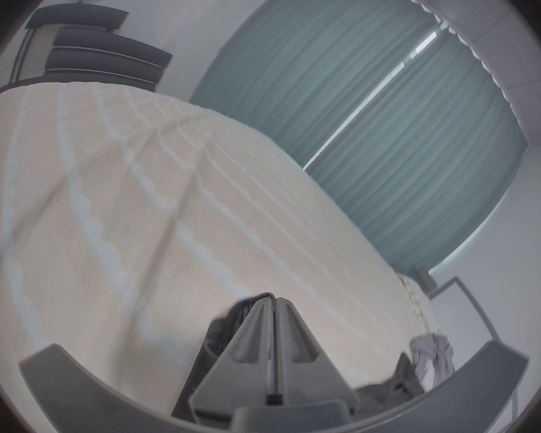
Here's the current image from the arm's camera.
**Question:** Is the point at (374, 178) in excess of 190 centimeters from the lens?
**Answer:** No

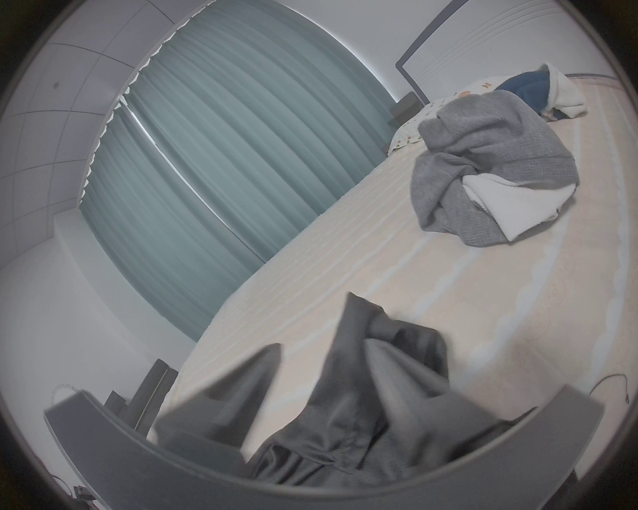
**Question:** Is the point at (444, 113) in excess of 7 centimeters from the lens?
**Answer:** Yes

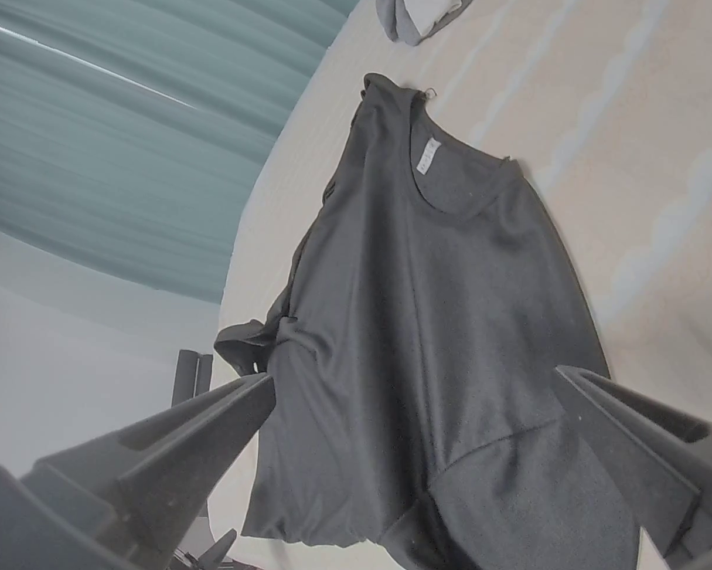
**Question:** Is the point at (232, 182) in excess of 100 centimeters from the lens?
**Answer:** Yes

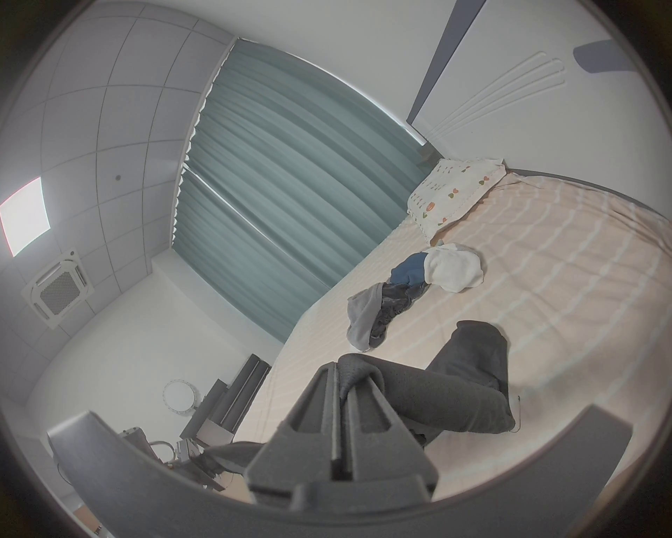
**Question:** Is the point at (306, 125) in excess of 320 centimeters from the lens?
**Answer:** No

